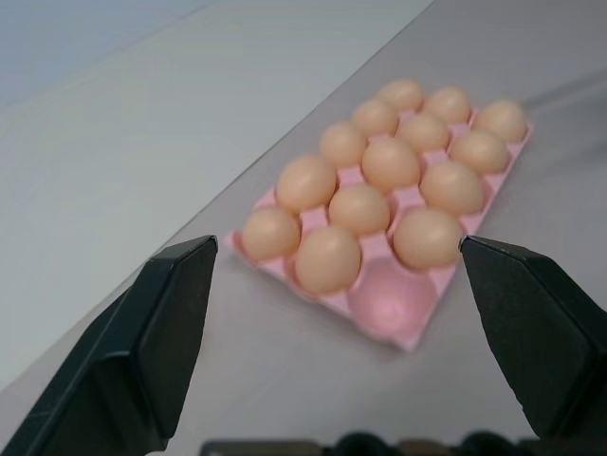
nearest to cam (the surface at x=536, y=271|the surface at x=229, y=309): The surface at x=536, y=271
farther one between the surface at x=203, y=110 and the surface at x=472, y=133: The surface at x=203, y=110
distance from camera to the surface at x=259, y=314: 238 mm
